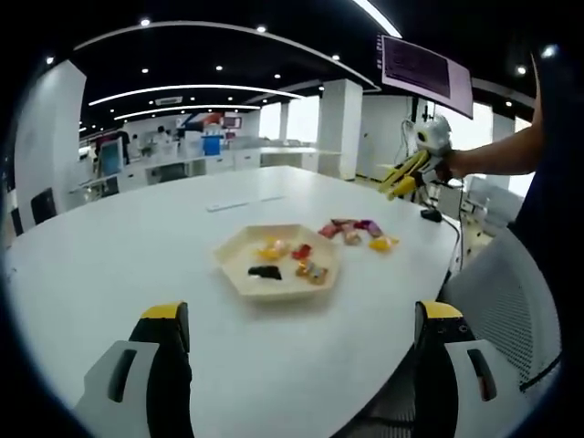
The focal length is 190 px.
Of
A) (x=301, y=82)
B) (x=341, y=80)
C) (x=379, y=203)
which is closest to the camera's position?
(x=379, y=203)

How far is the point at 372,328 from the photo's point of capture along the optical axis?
0.713 feet

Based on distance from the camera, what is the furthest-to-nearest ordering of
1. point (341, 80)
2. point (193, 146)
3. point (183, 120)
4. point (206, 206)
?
1. point (183, 120)
2. point (341, 80)
3. point (193, 146)
4. point (206, 206)

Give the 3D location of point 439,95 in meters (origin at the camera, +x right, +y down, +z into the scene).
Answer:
(0.694, -0.633, 0.607)

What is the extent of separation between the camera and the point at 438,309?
0.261 feet

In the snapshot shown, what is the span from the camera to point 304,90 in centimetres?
475.0

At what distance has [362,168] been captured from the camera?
16.251 ft

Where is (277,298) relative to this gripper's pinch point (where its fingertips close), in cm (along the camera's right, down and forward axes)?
(-2.7, 5.1, 11.9)

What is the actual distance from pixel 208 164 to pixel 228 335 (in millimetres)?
2451

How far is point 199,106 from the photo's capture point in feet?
16.091

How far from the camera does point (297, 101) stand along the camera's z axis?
501.9 centimetres

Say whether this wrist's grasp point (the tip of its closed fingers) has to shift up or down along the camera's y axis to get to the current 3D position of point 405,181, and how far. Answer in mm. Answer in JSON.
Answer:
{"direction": "up", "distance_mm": 131}

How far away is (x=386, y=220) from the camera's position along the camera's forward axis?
56.3 centimetres

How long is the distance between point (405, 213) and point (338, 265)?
17.66 inches

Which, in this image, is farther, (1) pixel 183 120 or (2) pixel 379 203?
(1) pixel 183 120

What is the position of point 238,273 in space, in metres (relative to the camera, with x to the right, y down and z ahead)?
(-0.099, 0.082, 0.296)

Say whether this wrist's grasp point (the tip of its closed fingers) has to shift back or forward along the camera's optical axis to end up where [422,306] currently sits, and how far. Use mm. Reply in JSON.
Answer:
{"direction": "back", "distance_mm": 36}

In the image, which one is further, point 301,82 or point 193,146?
point 301,82

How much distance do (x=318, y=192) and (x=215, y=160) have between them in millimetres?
1996

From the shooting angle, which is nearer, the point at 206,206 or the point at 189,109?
the point at 206,206

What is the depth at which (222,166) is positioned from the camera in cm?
232.7

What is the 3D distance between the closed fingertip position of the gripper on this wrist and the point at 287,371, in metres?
0.116

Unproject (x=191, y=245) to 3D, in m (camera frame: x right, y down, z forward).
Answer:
(-0.236, 0.049, 0.370)

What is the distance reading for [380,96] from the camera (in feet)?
12.960

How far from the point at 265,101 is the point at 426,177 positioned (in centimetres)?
636.3

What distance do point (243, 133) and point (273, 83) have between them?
1.882m

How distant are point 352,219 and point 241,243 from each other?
303 mm
